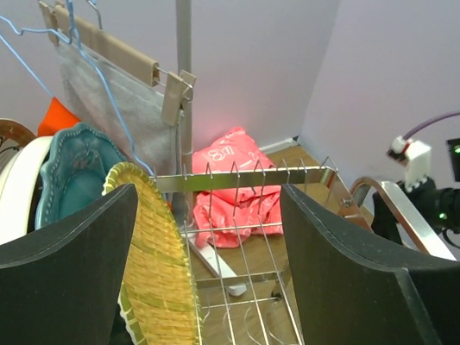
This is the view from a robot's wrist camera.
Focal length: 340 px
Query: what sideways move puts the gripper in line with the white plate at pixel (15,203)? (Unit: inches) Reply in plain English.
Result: 3.8 in to the left, more or less.
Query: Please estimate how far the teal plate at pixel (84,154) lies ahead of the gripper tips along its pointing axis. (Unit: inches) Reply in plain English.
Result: 3.1 in forward.
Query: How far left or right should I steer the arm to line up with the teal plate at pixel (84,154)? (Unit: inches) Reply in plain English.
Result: Maybe 3.8 in to the left.
